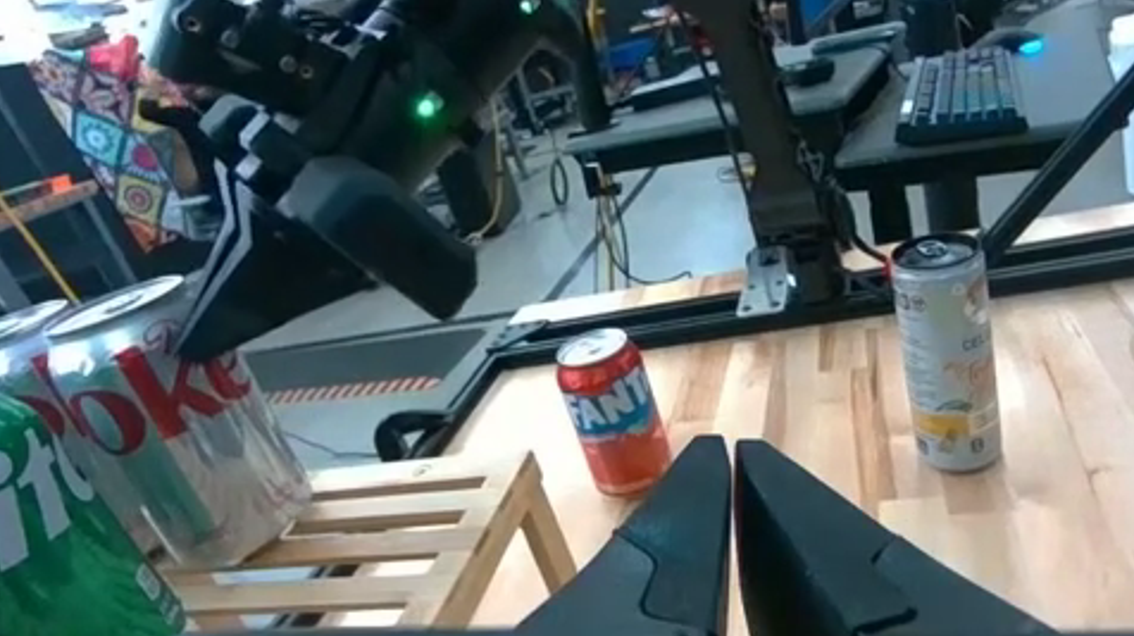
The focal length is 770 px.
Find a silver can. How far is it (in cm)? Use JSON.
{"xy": [935, 260], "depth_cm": 47.5}
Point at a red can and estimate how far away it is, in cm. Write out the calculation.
Location: (601, 375)
Edges: (574, 425), (653, 399)
Span in pixels = √((653 - 574)² + (425 - 399)²) = 83 px
Physical span ≈ 6.1 cm
Depth = focal length · physical span / span in pixels = 770 · 6.1 / 83 = 56.6 cm
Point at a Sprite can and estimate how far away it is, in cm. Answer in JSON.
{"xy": [29, 599], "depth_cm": 24.6}
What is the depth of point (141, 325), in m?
0.30
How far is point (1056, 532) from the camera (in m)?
0.46
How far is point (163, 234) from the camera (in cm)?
470.1
